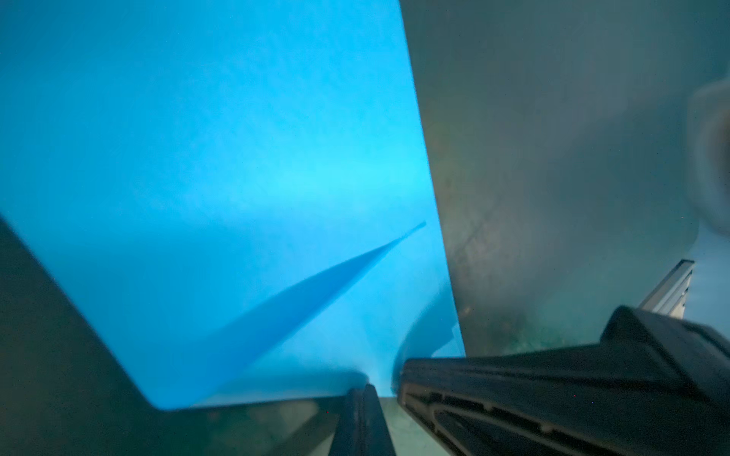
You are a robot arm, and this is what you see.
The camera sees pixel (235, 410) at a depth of 73mm.
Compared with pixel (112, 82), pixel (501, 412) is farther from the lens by 34mm.
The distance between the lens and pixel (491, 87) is 105mm.
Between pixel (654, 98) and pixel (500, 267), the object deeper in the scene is pixel (654, 98).
